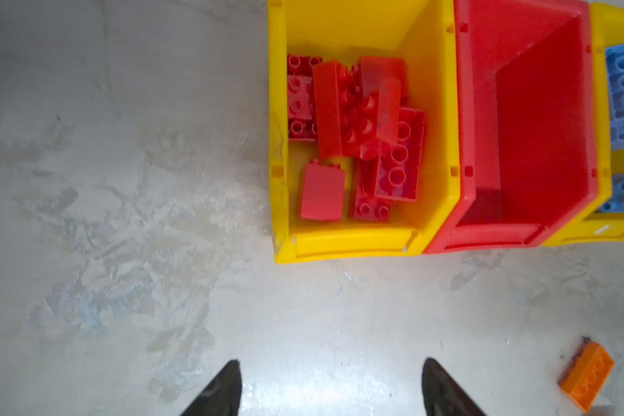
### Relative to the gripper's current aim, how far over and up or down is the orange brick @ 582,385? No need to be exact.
27 centimetres right / 18 centimetres down

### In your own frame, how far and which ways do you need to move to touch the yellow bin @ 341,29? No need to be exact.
1 centimetre right / 12 centimetres up / 18 centimetres forward

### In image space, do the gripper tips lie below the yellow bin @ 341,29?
Yes

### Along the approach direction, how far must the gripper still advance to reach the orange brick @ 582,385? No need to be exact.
Approximately 11 centimetres

